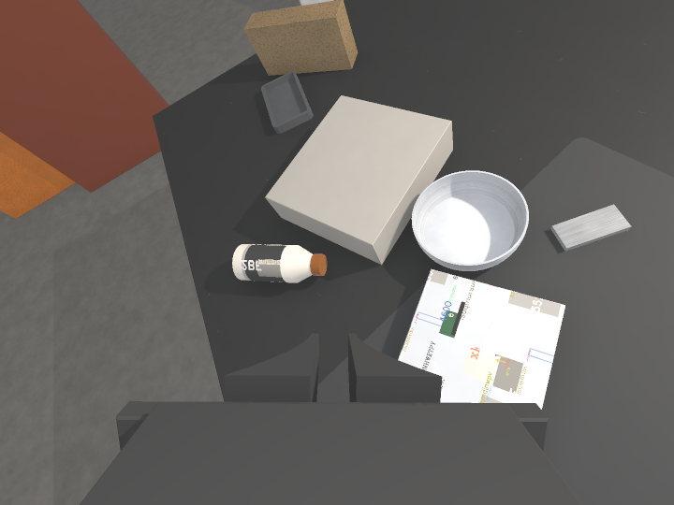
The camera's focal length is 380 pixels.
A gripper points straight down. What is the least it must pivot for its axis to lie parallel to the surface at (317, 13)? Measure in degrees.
around 90°
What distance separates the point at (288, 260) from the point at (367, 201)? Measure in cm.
around 13.1 cm
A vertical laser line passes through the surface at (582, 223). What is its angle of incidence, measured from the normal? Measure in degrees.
around 0°
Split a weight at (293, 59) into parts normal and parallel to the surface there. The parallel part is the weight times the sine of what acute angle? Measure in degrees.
around 90°
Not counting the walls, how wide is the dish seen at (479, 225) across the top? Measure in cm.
around 13.3 cm
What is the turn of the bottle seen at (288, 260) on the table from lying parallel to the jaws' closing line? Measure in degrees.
around 10°
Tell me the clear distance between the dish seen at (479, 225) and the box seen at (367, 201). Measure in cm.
around 1.1 cm
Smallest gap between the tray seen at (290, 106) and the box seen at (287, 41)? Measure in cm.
around 1.2 cm
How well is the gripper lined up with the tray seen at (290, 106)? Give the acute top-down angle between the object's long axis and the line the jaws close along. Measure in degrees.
around 72°
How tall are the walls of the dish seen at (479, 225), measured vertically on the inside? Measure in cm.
around 3.7 cm
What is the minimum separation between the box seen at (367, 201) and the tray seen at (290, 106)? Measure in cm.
around 8.0 cm
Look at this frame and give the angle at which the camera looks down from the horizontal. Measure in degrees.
around 58°
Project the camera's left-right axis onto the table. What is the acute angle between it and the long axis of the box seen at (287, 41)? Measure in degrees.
around 16°
